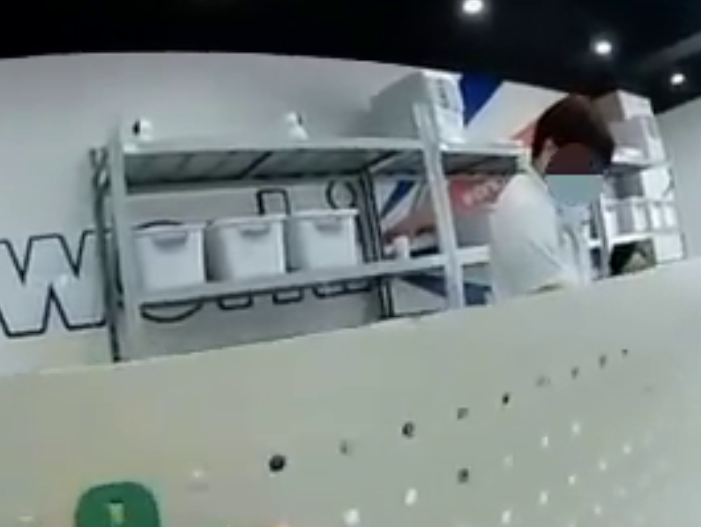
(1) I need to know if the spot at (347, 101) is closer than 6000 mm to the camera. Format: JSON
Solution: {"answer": true}
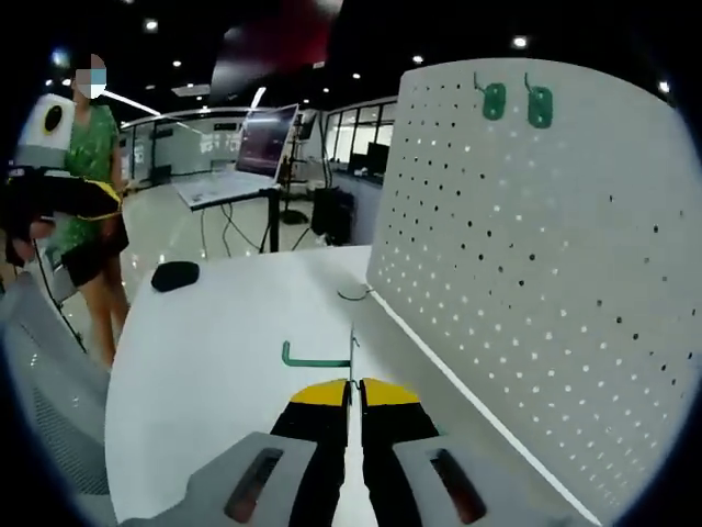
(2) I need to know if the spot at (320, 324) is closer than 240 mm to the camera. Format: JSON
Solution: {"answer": false}
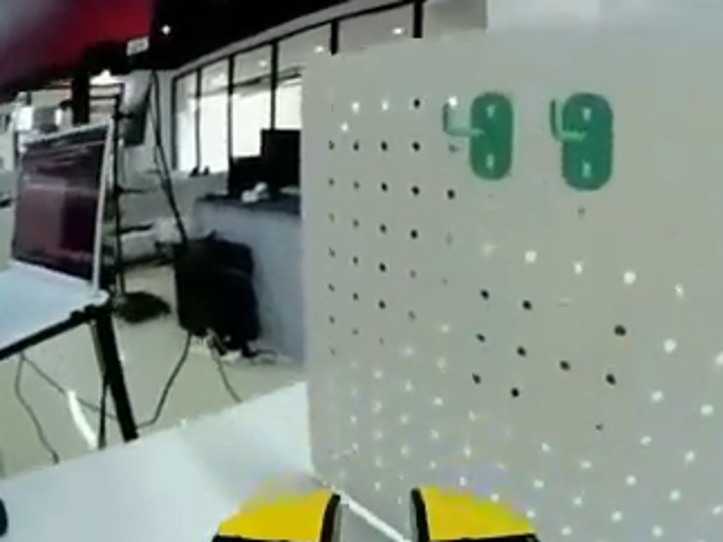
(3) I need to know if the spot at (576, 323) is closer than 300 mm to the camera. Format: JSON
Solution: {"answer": true}
